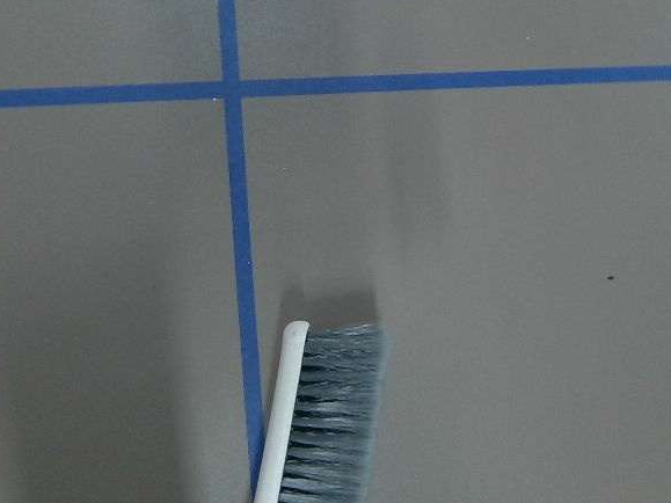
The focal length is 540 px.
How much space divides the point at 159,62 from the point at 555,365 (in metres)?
0.302

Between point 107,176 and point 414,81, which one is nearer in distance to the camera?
point 107,176

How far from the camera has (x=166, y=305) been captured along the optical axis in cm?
31.0

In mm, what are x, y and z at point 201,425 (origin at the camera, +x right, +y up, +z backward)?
(-77, -100, -311)

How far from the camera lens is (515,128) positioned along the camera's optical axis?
1.095ft

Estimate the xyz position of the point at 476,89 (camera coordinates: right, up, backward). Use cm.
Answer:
(8.8, 10.1, -33.1)

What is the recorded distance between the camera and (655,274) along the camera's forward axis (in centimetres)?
34.3

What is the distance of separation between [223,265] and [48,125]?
0.413 ft

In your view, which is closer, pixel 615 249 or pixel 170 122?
pixel 170 122

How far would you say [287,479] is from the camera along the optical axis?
0.304 metres

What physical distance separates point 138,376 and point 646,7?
15.46 inches

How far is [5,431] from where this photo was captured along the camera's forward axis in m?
0.300

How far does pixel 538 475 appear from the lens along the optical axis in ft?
1.094

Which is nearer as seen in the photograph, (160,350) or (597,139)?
(160,350)

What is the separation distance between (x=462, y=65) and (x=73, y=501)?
1.122 feet

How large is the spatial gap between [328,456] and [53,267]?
188 mm

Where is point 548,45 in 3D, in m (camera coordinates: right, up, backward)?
(0.136, 0.131, -0.337)

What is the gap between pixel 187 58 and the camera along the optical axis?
1.023ft

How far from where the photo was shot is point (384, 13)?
325mm

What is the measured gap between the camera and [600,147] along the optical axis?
34.0 centimetres

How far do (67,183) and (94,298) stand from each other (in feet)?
0.219
